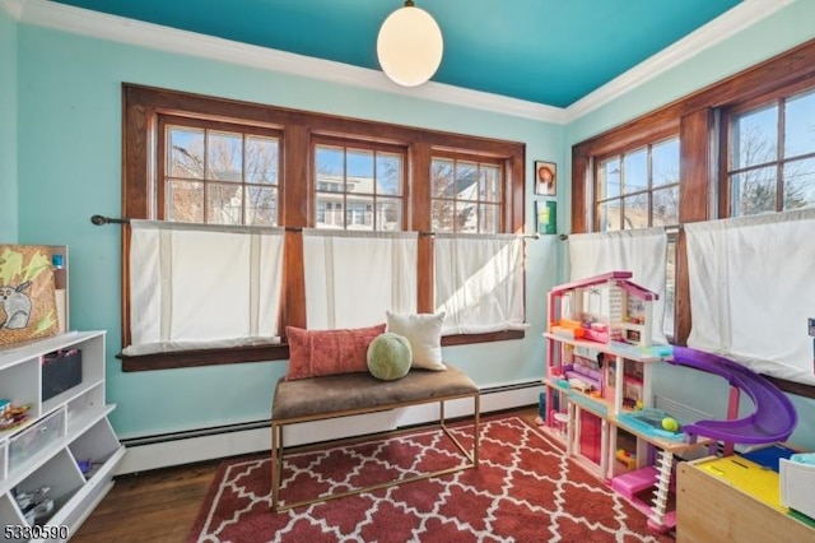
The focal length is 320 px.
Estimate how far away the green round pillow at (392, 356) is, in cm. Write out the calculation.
Opposite edges: (389, 331), (389, 381)
Physical span ≈ 30.5 cm
Apparent span = 381 − 331 = 50 px
Depth = focal length × physical span / apparent span = 320 × 30.5 / 50 = 195.2 cm
